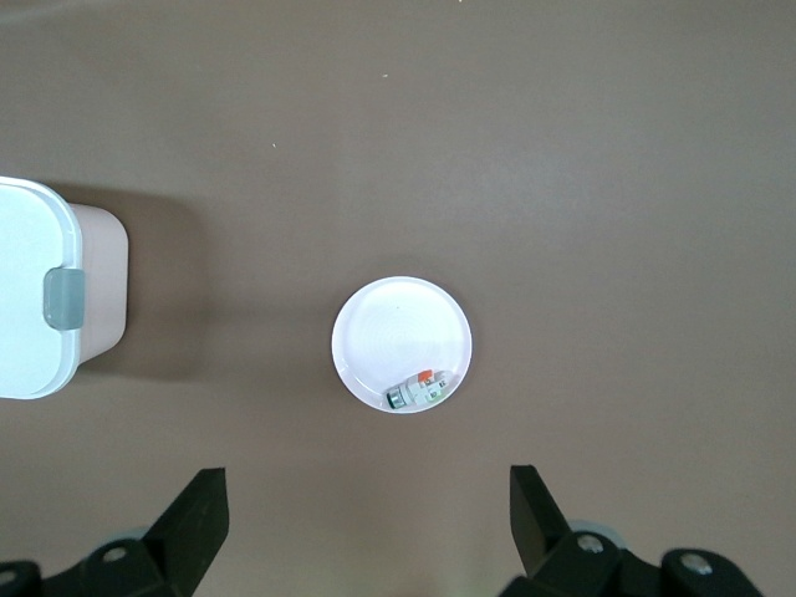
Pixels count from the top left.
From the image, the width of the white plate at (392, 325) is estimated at 18.5 cm.
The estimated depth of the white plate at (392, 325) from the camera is 64.0 cm.
